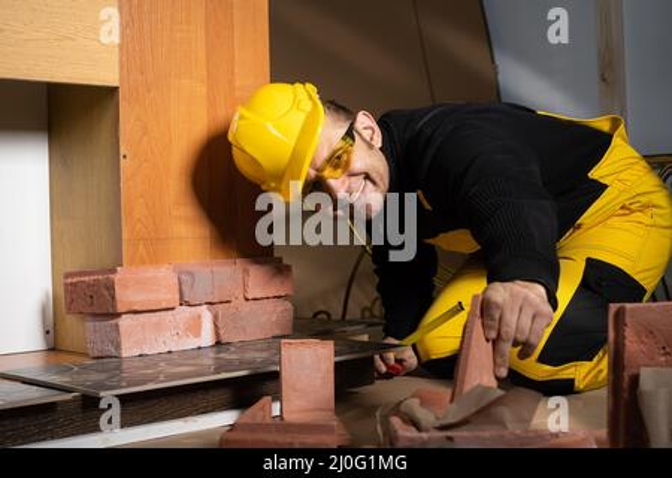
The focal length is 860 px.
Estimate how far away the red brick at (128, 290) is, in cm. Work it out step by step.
Edge pixels: (63, 294), (179, 286)
Physical size ~ 30.0 cm
Size in pixels = sqrt((179 - 63)**2 + (294 - 286)**2) = 116 px
Depth = focal length * physical size / size in pixels = 860 * 30.0 / 116 = 222.4 cm
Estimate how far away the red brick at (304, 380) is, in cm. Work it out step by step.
Edge pixels: (307, 338), (307, 422)
Physical size ~ 18.5 cm
Size in pixels = 422 - 338 = 84 px
Depth = focal length * physical size / size in pixels = 860 * 18.5 / 84 = 189.4 cm
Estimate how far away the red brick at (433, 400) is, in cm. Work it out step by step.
Edge pixels: (411, 394), (452, 394)
Physical size ~ 8.2 cm
Size in pixels = 452 - 411 = 41 px
Depth = focal length * physical size / size in pixels = 860 * 8.2 / 41 = 172.0 cm
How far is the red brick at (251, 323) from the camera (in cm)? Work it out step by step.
Edge pixels: (213, 322), (294, 313)
Physical size ~ 22.7 cm
Size in pixels = sqrt((294 - 213)**2 + (322 - 313)**2) = 81 px
Depth = focal length * physical size / size in pixels = 860 * 22.7 / 81 = 241.0 cm
